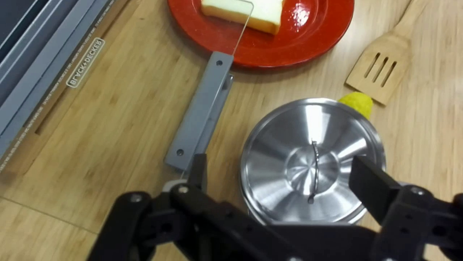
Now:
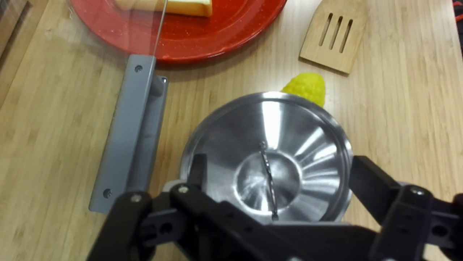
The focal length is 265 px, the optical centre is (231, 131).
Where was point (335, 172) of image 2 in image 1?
hidden
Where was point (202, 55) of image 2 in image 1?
[265, 64]
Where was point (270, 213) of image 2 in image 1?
[308, 196]
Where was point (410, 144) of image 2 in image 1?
[429, 176]
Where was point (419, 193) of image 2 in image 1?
on the gripper
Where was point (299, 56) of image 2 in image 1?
[345, 82]
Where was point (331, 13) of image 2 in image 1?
[379, 53]
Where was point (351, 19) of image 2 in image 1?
[395, 61]
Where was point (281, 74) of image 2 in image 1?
[327, 94]
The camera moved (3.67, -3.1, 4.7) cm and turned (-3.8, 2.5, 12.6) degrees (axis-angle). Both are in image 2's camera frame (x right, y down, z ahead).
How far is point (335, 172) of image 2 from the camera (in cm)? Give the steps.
Match in image 1: hidden, so can't triangulate
Depth by eye ≈ 18.1 cm
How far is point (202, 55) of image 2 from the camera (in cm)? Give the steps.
Match in image 1: (265, 64)
Lens distortion: small
Corrected for the turn = (265, 64) rotated by (3.8, -2.5, -12.6) degrees = (236, 41)
Parallax in x = 236 - 202 = 34 px
Pixels from centre = 236 - 231 = 5 px
Depth = (focal length × move right - pixels from centre × move ahead) / parallax = (265 × 3.67 - 5 × 4.7) / 34 = (972.55 - 23.5) / 34 = 949.05 / 34 = 27.9 cm
